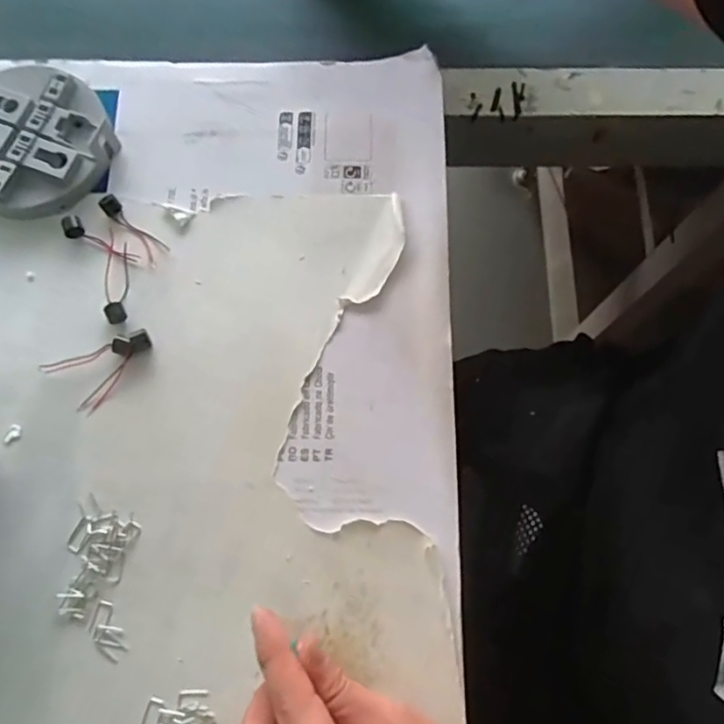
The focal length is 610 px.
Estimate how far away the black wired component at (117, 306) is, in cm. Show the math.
Endpoints: (111, 243), (110, 325)
True size ~ 5.1 cm
Apparent size = sqrt((111 - 110)**2 + (325 - 243)**2) = 82 px
Distance from the camera = focal length * true size / apparent size = 610 * 5.1 / 82 = 37.9 cm
